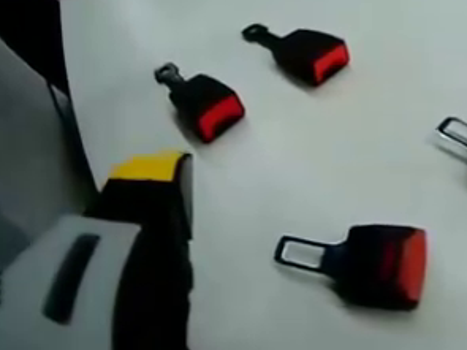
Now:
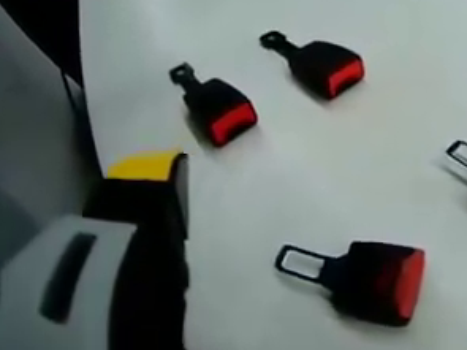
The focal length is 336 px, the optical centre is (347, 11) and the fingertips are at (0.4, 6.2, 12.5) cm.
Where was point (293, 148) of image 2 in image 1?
[282, 137]
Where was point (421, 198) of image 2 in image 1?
[416, 177]
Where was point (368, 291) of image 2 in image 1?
[371, 277]
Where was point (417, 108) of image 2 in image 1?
[403, 89]
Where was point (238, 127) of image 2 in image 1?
[226, 121]
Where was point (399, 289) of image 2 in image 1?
[403, 272]
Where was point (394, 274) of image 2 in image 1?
[397, 258]
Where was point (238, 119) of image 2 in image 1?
[225, 113]
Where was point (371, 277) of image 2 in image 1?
[374, 263]
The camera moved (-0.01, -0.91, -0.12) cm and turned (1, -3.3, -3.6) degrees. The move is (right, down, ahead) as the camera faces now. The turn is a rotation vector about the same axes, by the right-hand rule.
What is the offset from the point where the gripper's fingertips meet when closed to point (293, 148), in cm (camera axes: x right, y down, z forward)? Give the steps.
Match in image 1: (282, 137)
Lens distortion: too large to triangulate
Depth: about 26.0 cm
Right of the camera: about -4.4 cm
Down from the camera: about 11.3 cm
From the fingertips = (right, down, depth) - fingertips = (-4.4, 11.3, 26.0) - (0.4, 6.2, 12.5) = (-4.8, 5.1, 13.5) cm
Between the fingers? no
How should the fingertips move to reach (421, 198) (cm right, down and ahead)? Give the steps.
Match in image 1: (416, 177)
Lens distortion: too large to triangulate
Depth: about 20.8 cm
Right of the camera: about 5.3 cm
Down from the camera: about 13.3 cm
From the fingertips = (right, down, depth) - fingertips = (5.3, 13.3, 20.8) - (0.4, 6.2, 12.5) = (4.9, 7.1, 8.3) cm
Between the fingers? no
